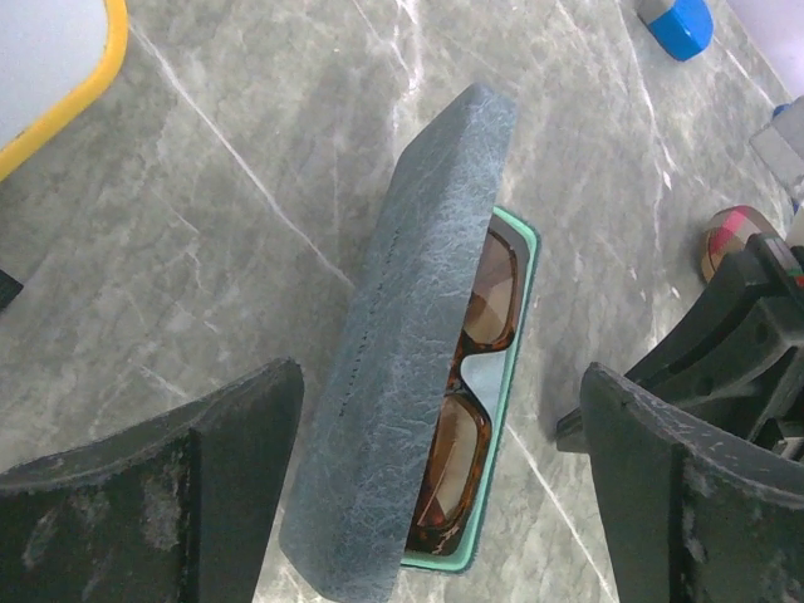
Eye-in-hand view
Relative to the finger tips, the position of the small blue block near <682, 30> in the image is higher.
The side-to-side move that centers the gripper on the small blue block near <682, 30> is 15.3 centimeters right.
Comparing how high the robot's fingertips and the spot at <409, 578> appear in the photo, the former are higher.
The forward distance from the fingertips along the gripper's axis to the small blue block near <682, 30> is 29.3 centimeters.
